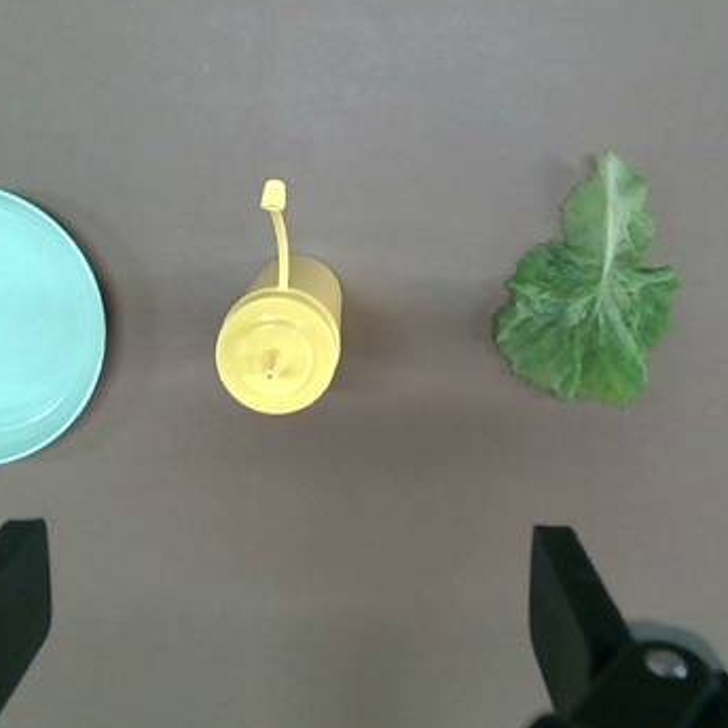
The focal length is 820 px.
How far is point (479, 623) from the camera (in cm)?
59.8
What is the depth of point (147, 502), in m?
0.595
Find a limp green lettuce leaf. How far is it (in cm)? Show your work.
Pixel: (585, 314)
Opposite edges: (548, 387), (644, 196)
Span in pixels = √((644 - 548)² + (387 - 196)²) = 214 px
Actual span ≈ 14.7 cm
Depth = focal length × actual span / span in pixels = 820 × 14.7 / 214 = 56.3 cm
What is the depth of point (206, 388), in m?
0.584
